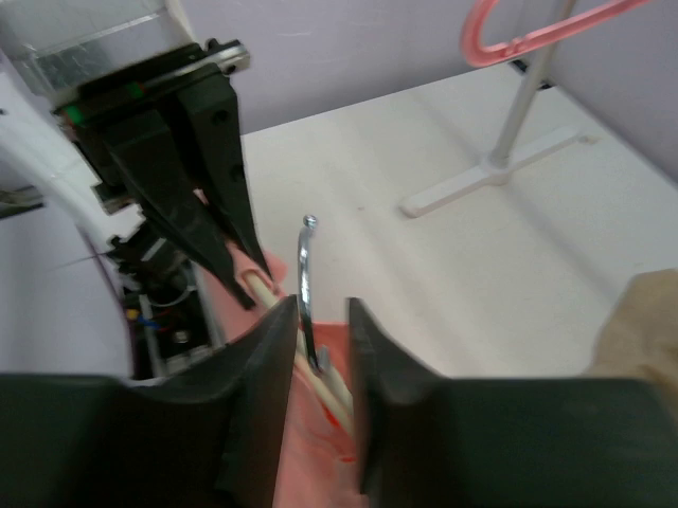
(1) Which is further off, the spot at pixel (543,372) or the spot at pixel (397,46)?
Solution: The spot at pixel (397,46)
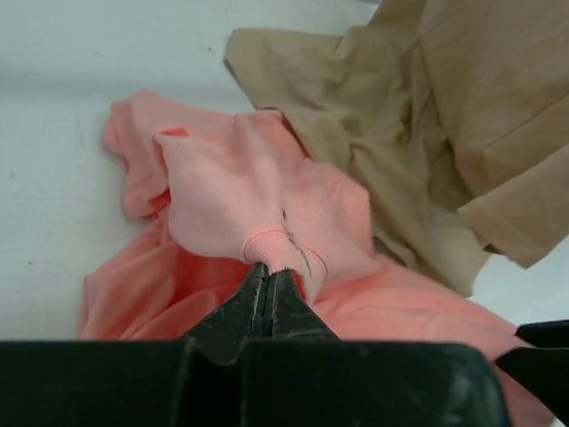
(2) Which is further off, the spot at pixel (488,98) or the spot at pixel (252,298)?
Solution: The spot at pixel (488,98)
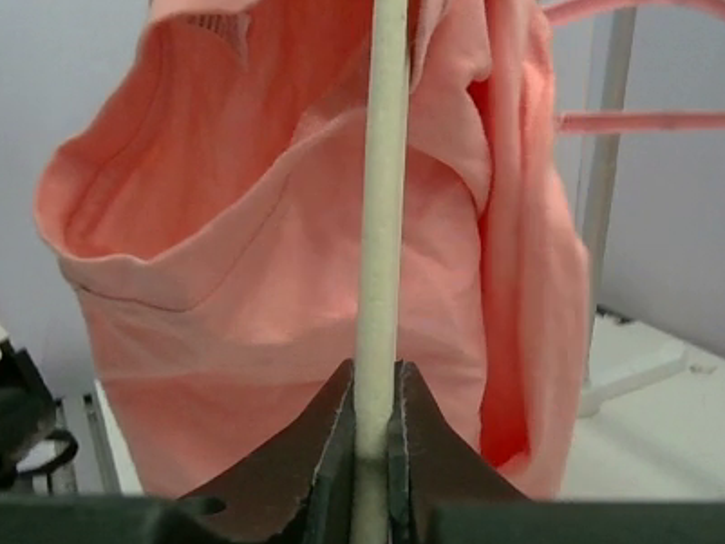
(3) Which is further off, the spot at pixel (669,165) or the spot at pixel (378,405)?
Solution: The spot at pixel (669,165)
